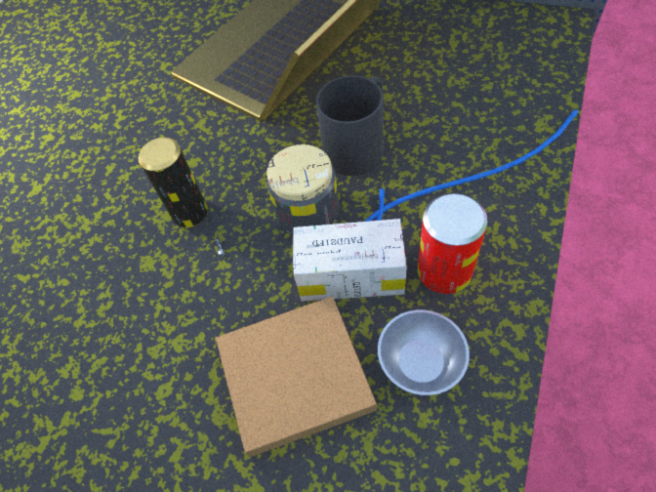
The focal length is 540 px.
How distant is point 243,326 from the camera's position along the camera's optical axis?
0.668 meters

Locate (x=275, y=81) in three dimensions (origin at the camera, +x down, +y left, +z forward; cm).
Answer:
(-26.8, 8.5, 87.9)

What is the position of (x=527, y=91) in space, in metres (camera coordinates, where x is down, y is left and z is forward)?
(-0.233, -0.299, 0.832)

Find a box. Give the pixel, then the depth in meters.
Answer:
(349,260), 0.623 meters

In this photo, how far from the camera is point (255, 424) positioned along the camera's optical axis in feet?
1.899

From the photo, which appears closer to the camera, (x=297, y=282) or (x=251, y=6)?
(x=297, y=282)

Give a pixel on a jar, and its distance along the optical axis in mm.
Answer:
[303,187], 654 mm

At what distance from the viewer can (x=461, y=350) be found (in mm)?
605

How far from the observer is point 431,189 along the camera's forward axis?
74.5cm

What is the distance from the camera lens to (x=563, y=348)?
147.1 centimetres

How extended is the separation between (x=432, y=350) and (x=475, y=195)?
0.233m

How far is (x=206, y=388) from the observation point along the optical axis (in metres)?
0.631

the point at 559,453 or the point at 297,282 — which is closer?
the point at 297,282

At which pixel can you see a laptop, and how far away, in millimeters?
[266, 49], 922 millimeters

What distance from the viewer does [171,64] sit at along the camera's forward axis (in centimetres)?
94.5

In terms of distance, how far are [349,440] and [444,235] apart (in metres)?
0.243

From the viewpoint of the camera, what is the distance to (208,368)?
64.3 cm

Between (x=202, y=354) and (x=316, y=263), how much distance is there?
183 millimetres

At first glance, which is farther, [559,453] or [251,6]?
[559,453]

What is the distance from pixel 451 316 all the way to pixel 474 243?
11.7 centimetres
